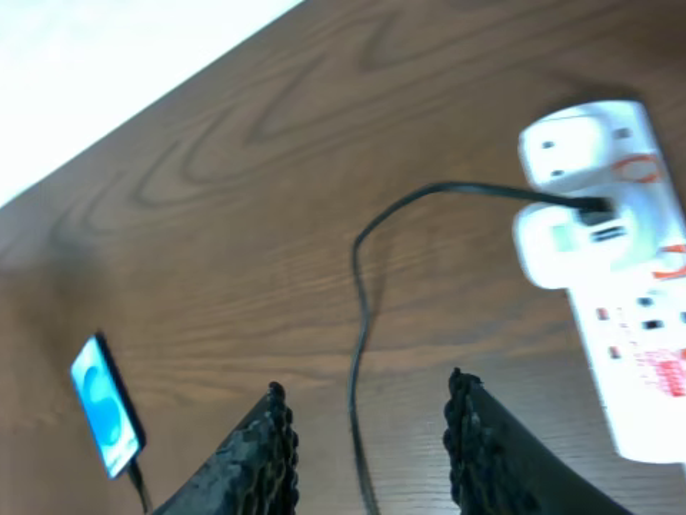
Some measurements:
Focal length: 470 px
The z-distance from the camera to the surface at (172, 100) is 53.3 cm.
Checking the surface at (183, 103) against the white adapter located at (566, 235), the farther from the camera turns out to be the surface at (183, 103).
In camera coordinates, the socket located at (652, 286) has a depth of 24.9 cm.
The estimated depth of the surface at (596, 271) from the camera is 23.6 cm.
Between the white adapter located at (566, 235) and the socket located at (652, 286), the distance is 5.8 cm.
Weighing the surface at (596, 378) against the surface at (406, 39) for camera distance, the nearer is the surface at (596, 378).
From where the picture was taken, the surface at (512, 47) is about 32.2 cm away.
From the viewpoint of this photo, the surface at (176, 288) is 50.4 cm away.
